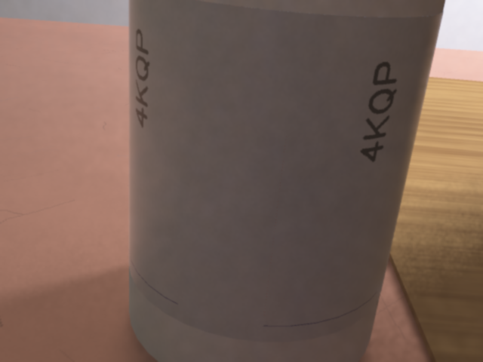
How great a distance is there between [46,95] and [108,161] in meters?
0.10

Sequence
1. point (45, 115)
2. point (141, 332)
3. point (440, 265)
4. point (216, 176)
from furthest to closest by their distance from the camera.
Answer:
point (45, 115) > point (440, 265) > point (141, 332) > point (216, 176)

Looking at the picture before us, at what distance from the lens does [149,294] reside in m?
0.12

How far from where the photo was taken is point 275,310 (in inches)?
4.48

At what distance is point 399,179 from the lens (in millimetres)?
117

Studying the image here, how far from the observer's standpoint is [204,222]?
0.356 feet

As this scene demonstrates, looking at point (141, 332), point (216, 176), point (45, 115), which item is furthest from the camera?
point (45, 115)

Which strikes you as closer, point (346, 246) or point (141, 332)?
point (346, 246)

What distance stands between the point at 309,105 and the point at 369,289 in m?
0.05

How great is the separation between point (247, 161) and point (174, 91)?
0.73 inches

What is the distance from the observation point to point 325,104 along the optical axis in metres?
0.10

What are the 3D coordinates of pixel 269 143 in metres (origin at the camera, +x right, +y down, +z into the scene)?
(0.005, -0.007, 0.099)

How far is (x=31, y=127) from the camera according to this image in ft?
0.87

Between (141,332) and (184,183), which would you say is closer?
(184,183)

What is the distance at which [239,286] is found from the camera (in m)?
0.11

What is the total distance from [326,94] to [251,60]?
14mm

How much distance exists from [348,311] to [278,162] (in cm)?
4.1

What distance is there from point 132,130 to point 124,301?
0.05 meters

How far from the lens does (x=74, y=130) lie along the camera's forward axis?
0.869 feet

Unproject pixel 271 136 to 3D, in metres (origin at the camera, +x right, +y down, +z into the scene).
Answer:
(0.005, -0.008, 0.098)

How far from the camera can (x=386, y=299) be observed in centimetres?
16.1

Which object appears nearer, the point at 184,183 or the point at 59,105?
the point at 184,183

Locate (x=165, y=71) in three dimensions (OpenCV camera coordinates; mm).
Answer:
(-14, -20, 102)
